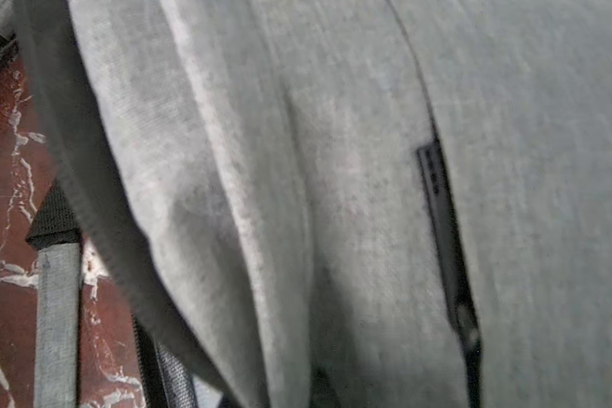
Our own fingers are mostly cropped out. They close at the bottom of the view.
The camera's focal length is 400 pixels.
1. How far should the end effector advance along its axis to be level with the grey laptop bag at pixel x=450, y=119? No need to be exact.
Roughly 24 millimeters.
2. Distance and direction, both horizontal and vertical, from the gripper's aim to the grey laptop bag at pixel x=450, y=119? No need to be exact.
Move 39 millimeters to the right and 54 millimeters up to align with the grey laptop bag at pixel x=450, y=119.
